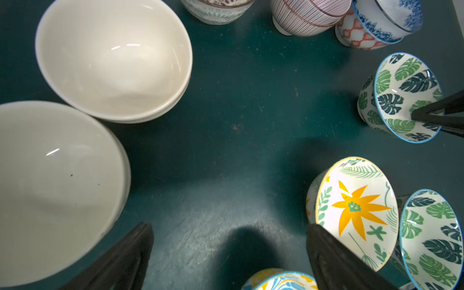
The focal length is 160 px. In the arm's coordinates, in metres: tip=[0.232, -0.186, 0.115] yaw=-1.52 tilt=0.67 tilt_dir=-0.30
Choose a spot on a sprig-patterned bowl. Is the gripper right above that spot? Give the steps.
Sprig-patterned bowl: at (351, 206)
Going straight down, the gripper lands at: (206, 200)
Gap right in the picture ≈ 0.203 m
Gap up in the picture ≈ -0.015 m
Picture right, in the arm's axes = (cos(yaw), sin(yaw)) = (cos(-1.52), sin(-1.52)) = (0.051, -0.999)
Picture up, in the arm's axes = (-sin(yaw), cos(yaw)) = (0.999, 0.051)
Move = gap right × picture right + gap up × picture up = 0.203 × (0.051, -0.999) + (-0.015) × (0.999, 0.051) = (-0.005, -0.204) m
New position = tip + move = (0.232, -0.186) + (-0.005, -0.204) = (0.227, -0.390) m
Length of the move = √((-0.005)² + (-0.204)²) = 0.204 m
Lined up (within 0.02 m)? 0.204 ≥ 0.02, so no
